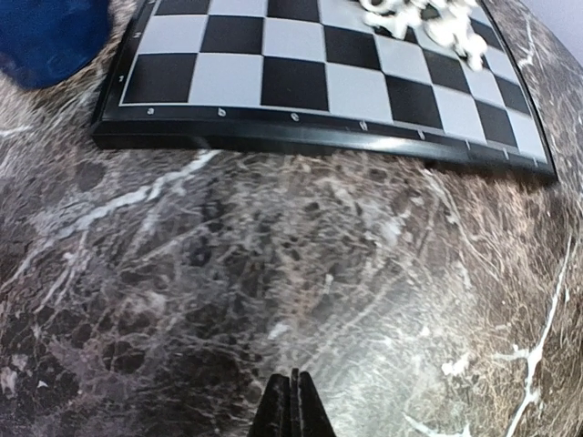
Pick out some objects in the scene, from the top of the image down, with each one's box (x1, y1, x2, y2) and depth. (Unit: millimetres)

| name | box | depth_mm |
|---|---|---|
| black and white chessboard | [93, 0, 556, 178] | 142 |
| white chess piece | [424, 0, 476, 47] | 159 |
| white chess piece | [455, 33, 487, 71] | 163 |

